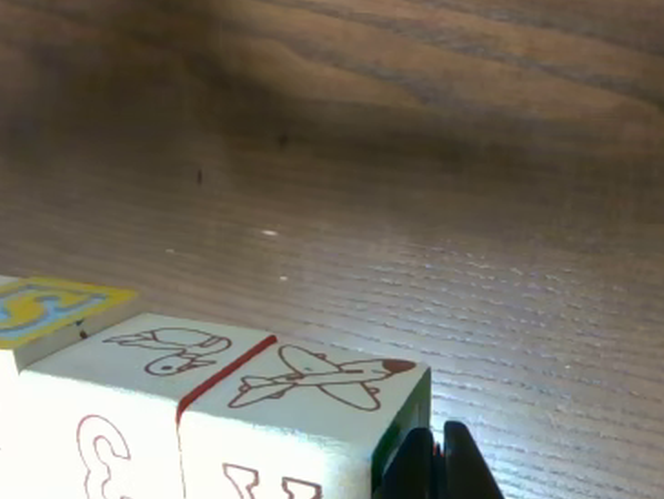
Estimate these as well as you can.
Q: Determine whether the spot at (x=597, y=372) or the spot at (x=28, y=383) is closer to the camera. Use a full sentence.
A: Of the spot at (x=597, y=372) and the spot at (x=28, y=383), the camera is closer to the spot at (x=28, y=383).
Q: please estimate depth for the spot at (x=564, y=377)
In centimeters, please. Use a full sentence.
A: The distance from the camera to the spot at (x=564, y=377) is 18.6cm.
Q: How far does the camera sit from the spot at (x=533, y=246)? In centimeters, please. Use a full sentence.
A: From where the picture was taken, the spot at (x=533, y=246) is about 19.1cm away.
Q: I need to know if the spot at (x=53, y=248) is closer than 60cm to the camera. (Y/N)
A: Y
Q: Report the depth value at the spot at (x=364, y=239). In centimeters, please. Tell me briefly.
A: From the lens, the spot at (x=364, y=239) is about 21.4cm away.
